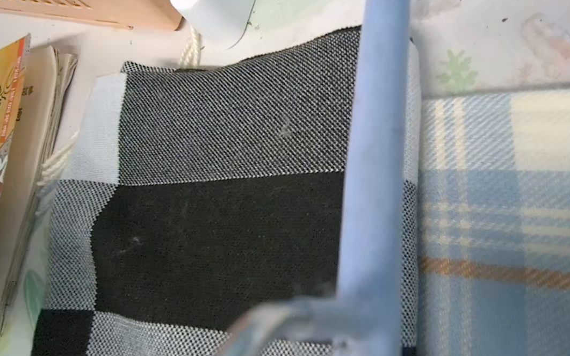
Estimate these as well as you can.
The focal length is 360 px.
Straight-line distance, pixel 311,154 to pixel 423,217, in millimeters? 66 millimeters.
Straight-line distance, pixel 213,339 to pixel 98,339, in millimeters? 83 millimeters.
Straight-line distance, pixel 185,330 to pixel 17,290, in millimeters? 204 millimeters.
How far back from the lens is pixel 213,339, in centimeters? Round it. 19 centimeters.
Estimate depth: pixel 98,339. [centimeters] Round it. 23 centimeters.
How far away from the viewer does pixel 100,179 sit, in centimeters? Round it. 27 centimeters.
